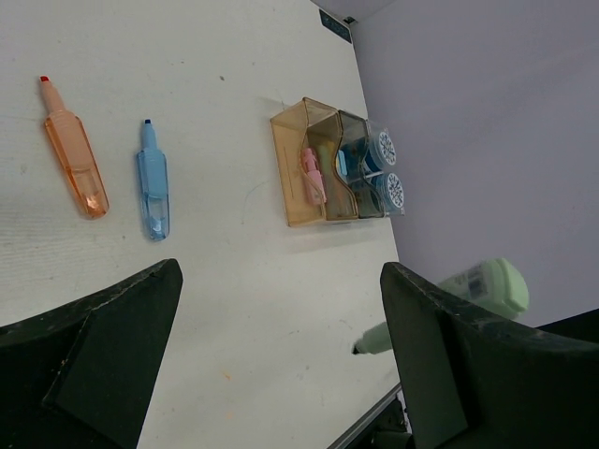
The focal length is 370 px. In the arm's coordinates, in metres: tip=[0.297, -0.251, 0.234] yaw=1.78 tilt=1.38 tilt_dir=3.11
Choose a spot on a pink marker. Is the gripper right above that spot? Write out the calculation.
Pink marker: at (309, 159)
Spot straight below the gripper: (68, 315)
Offset right in the image ≈ 0.259 m
Offset up in the image ≈ 0.250 m
Image right, in the arm's axes = (cos(yaw), sin(yaw)) = (cos(1.78), sin(1.78)) = (-0.208, 0.978)
Image up, in the arm's axes = (-sin(yaw), cos(yaw)) = (-0.978, -0.208)
Move = offset right × image right + offset up × image up = 0.259 × (-0.208, 0.978) + 0.250 × (-0.978, -0.208) = (-0.298, 0.201) m
Goal = tip + move = (0.297, -0.251) + (-0.298, 0.201) = (-0.001, -0.050) m
Distance to move = √((-0.298)² + 0.201²) = 0.359 m
Lined up (within 0.02 m)? 0.359 ≥ 0.02, so no
